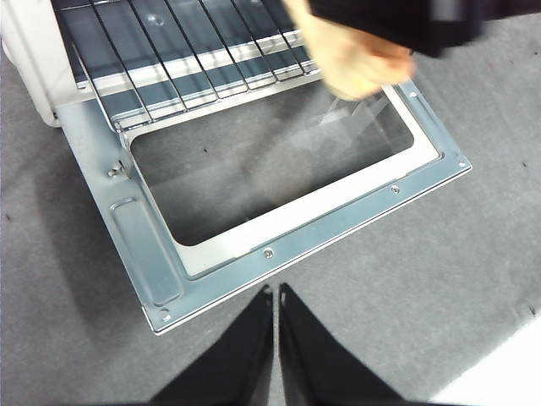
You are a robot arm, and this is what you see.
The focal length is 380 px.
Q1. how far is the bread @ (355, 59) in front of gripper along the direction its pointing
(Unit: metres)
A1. 0.100 metres

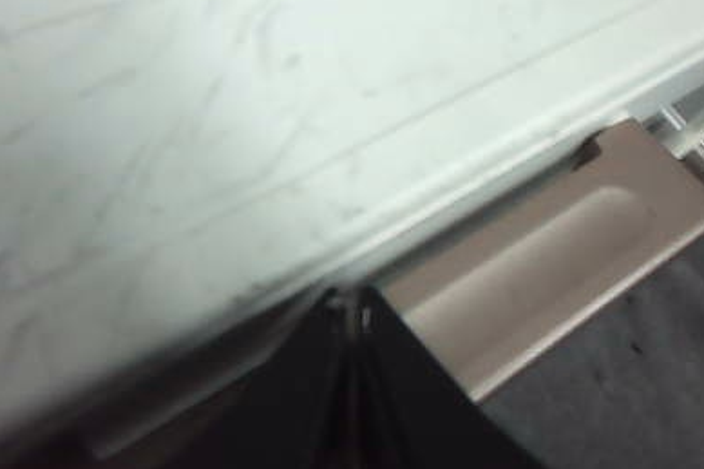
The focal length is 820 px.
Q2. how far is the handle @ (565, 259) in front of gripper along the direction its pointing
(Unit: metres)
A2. 0.010 metres

